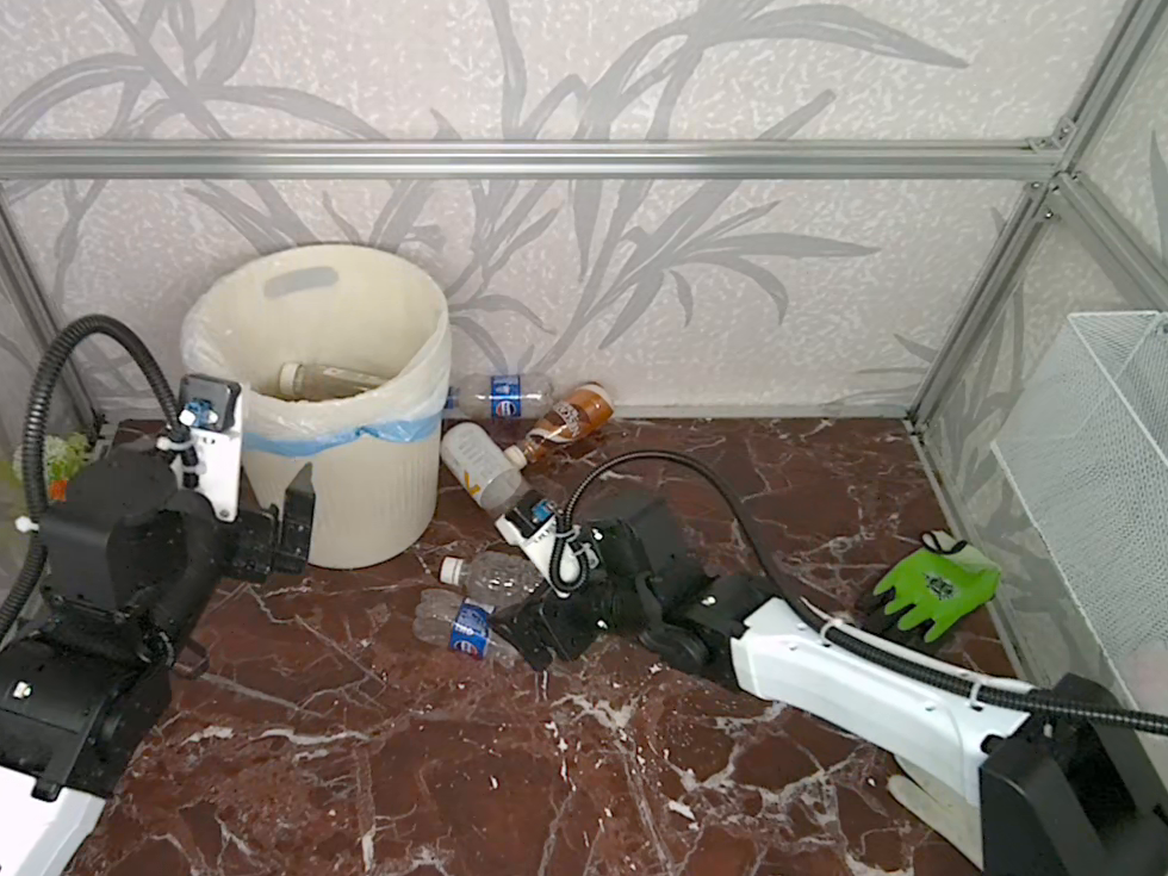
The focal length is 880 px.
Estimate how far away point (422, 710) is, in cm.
95.4
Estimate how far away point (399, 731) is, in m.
0.942
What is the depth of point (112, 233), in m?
1.060
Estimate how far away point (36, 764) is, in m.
0.430
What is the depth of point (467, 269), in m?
1.116
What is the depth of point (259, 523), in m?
0.579
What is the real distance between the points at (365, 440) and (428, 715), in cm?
30.9
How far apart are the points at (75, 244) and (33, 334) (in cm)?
13.7
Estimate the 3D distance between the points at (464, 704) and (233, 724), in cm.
25.0
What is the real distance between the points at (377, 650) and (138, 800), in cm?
28.9
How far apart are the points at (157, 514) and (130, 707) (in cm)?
10.1
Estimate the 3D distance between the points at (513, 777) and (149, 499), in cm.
57.5
